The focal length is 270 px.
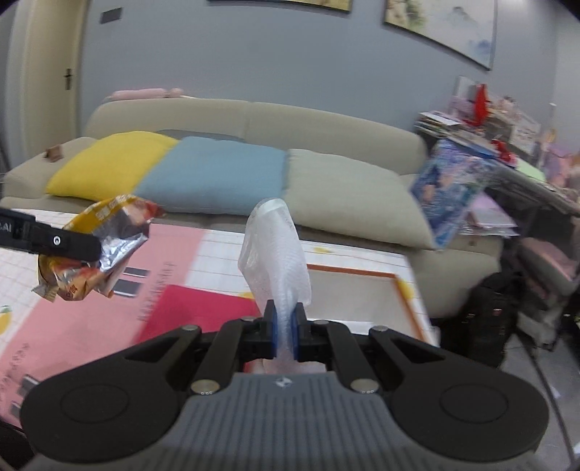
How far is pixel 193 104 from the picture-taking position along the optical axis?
1.201 m

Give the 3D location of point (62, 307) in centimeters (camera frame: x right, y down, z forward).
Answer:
(-41.1, 11.4, 36.2)

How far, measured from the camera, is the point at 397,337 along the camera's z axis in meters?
0.080

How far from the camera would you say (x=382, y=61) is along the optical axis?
117.1cm

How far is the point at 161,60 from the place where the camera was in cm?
116.8

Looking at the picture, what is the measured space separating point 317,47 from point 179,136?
0.859 metres

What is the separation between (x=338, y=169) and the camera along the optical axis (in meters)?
0.824

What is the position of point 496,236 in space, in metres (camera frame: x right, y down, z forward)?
(0.765, -0.032, 0.771)

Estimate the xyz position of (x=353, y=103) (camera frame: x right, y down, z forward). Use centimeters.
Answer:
(36.5, -77.3, 131.3)

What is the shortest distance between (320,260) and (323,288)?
19.3 cm

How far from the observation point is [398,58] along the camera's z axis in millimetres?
1150

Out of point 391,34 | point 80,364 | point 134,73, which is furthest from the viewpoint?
point 134,73

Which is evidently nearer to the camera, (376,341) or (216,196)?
(376,341)

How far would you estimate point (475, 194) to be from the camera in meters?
0.686

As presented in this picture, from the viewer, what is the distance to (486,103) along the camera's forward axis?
3.559 feet

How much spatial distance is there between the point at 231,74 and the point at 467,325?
1553mm

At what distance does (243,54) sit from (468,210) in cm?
130.2

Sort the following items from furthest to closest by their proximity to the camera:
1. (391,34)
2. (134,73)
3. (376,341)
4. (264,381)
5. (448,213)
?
(134,73)
(391,34)
(448,213)
(376,341)
(264,381)

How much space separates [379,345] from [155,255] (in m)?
0.552

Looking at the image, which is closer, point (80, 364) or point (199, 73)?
point (80, 364)

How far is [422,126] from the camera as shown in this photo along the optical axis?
50.73 inches

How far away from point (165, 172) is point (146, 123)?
77.0cm

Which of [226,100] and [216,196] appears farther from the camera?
[226,100]
